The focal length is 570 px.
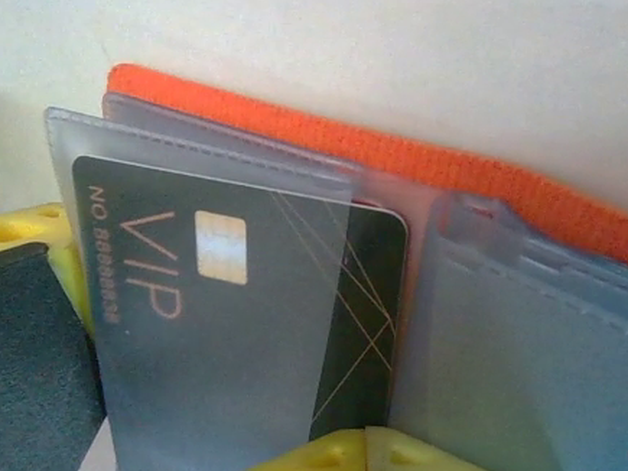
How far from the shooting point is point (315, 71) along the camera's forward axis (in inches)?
3.20

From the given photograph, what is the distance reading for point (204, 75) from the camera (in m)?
0.094

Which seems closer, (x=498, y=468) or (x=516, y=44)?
(x=516, y=44)

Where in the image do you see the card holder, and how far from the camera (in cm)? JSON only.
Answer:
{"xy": [591, 220], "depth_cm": 6.5}

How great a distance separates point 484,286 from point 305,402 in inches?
1.60

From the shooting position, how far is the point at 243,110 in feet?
0.297

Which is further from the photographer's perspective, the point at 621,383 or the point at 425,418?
the point at 425,418

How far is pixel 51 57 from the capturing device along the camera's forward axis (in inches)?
4.58

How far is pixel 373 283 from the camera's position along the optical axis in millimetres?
84

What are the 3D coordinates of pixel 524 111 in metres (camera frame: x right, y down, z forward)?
(0.025, -0.015, 0.066)

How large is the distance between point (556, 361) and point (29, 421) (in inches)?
3.29

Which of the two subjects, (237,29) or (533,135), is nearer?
(533,135)

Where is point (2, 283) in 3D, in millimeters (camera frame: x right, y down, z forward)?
(-48, 7, 90)

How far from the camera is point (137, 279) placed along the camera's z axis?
0.338 feet

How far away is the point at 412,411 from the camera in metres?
0.090

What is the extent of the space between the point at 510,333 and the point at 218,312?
49mm

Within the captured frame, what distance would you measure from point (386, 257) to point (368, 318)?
11 mm

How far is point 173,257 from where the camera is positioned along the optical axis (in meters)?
0.098
